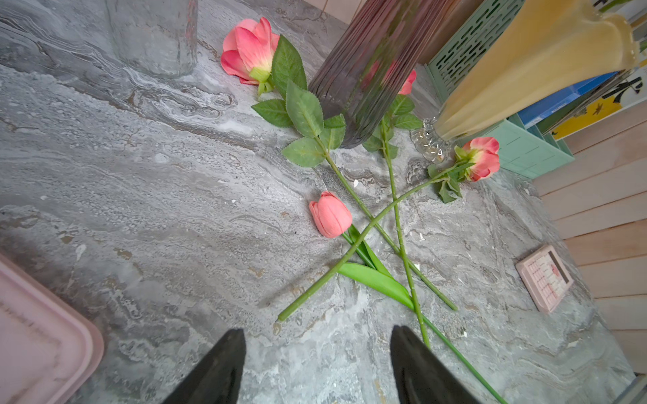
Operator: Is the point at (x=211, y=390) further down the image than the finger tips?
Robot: Yes.
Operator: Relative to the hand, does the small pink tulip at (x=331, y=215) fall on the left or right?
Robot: To center on the small pink tulip at (x=331, y=215), the arm must translate right.
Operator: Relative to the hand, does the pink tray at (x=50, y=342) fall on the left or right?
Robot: To center on the pink tray at (x=50, y=342), the arm must translate left.
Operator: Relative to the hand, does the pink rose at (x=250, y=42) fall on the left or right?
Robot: To center on the pink rose at (x=250, y=42), the arm must translate left.
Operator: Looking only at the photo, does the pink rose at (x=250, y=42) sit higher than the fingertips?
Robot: Yes.
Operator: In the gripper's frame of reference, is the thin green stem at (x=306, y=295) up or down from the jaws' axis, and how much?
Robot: The gripper's vertical error to the thin green stem at (x=306, y=295), expressed in its own frame, is 56mm down.
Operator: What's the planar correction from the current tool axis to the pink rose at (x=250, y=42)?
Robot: To line the gripper up with the pink rose at (x=250, y=42) in its own frame, it should move 74mm left and 126mm up.
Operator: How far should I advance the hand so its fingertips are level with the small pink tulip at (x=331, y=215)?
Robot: The remaining forward travel before the fingers are even with the small pink tulip at (x=331, y=215) is 130mm.
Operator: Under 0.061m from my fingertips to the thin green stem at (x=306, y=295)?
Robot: No.
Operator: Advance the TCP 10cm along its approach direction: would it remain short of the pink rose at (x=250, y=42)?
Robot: Yes.
